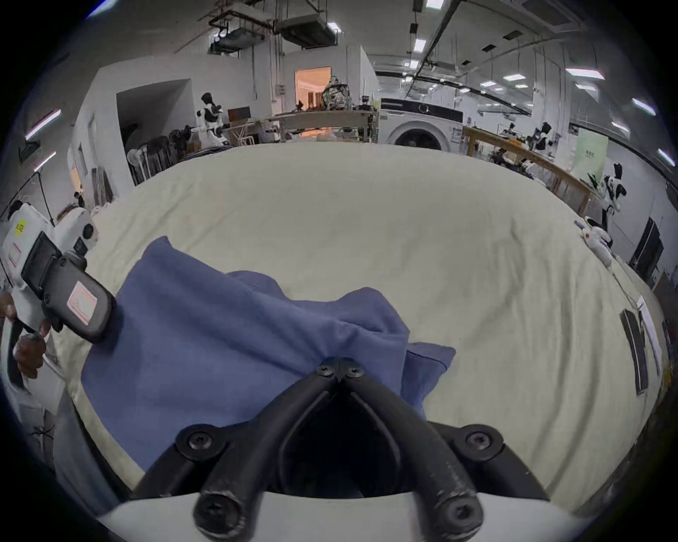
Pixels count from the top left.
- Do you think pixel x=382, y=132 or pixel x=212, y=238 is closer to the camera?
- Pixel x=212, y=238.
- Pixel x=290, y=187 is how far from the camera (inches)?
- 13.1 inches.
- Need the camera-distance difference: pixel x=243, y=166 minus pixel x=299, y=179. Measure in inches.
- 4.8 inches.
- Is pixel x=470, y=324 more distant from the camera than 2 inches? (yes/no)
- Yes.
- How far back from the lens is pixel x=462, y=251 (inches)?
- 8.0 inches.
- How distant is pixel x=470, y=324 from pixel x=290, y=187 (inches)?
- 13.2 inches.
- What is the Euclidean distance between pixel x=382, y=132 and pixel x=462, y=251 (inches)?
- 53.2 inches.
